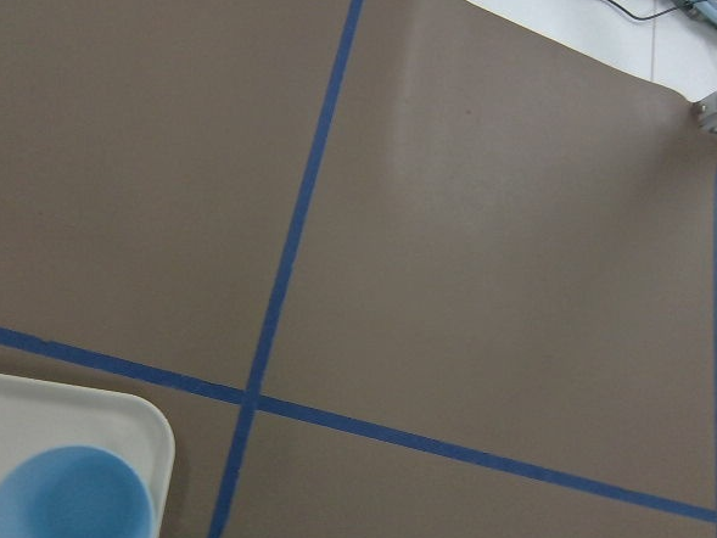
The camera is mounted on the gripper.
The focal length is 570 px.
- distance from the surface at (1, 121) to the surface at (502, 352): 388 mm
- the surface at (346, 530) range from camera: 366 mm
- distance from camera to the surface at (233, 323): 381 mm
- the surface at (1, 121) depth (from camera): 373 mm
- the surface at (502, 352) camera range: 432 mm
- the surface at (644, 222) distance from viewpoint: 505 mm
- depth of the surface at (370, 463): 382 mm
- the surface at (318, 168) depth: 430 mm
